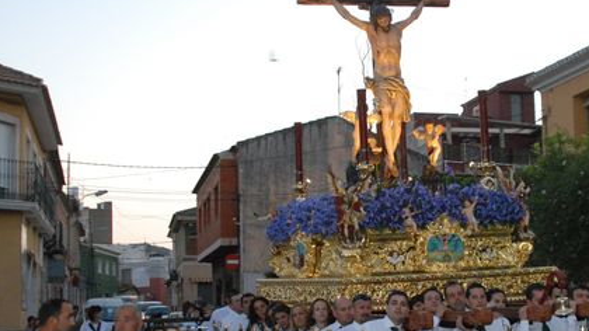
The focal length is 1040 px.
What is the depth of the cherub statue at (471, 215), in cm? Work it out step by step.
Edges: (467, 198), (472, 232)
Real size ≈ 35.5 cm
Apparent size = √((472 − 467)² + (232 − 198)²) = 34 px
Distance from the camera = focal length × real size ÷ apparent size = 1040 × 35.5 ÷ 34 = 1085.9 cm
